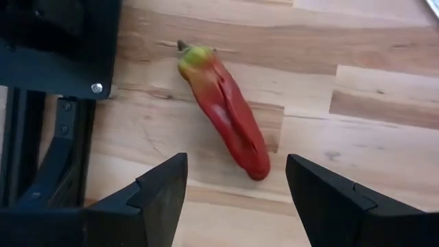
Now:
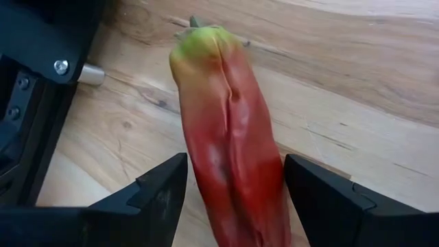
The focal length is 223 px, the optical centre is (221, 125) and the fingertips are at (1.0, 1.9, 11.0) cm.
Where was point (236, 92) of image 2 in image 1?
[222, 78]
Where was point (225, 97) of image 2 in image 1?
[217, 81]
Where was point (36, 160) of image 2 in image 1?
[83, 161]
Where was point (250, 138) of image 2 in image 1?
[234, 98]
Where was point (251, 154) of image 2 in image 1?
[237, 105]
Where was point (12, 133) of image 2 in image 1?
[68, 143]
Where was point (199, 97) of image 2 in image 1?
[202, 84]
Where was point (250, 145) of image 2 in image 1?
[235, 101]
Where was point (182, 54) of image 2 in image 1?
[187, 63]
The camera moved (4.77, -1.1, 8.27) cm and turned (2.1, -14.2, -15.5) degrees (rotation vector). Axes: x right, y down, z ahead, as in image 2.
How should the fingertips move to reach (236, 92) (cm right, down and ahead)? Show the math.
Match in image 1: (222, 78)
Lens distortion: small
With the camera's turn undone = (222, 78) rotated by (-2.1, 14.2, 15.5) degrees = (290, 94)
Shift in x = 290 - 236 = 54 px
Pixels from centre = 290 - 221 = 69 px
Depth = (focal length * move right - pixels from centre * move ahead) / shift = (223 * 4.77 - 69 * 8.27) / 54 = (1063.71 - 570.63) / 54 = 493.08 / 54 = 9.1 cm
Right of the camera = (x - centre x) * depth / focal length = (236 - 221) * 9.1 / 223 = 0.6 cm
Down from the camera = (y - centre y) * depth / focal length = (92 - 125) * 9.1 / 223 = -1.3 cm
From the fingertips = (right, down, depth) - fingertips = (0.6, -1.3, 9.1) - (1.0, 1.9, 11.0) = (-0.4, -3.2, -1.9) cm
Is that point where the fingertips would close? no
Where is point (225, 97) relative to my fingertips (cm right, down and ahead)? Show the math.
Match in image 1: (217, 81)
Lens distortion: small
With the camera's turn undone = (217, 81) rotated by (-2.1, 14.2, 15.5) degrees = (284, 96)
Shift in x = 284 - 225 = 59 px
Pixels from centre = 284 - 221 = 63 px
Depth = (focal length * move right - pixels from centre * move ahead) / shift = (223 * 4.77 - 63 * 8.27) / 59 = (1063.71 - 521.01) / 59 = 542.7 / 59 = 9.2 cm
Right of the camera = (x - centre x) * depth / focal length = (225 - 221) * 9.2 / 223 = 0.2 cm
Down from the camera = (y - centre y) * depth / focal length = (97 - 125) * 9.2 / 223 = -1.2 cm
From the fingertips = (right, down, depth) - fingertips = (0.2, -1.2, 9.2) - (1.0, 1.9, 11.0) = (-0.8, -3.1, -1.8) cm
Is that point where the fingertips would close? no
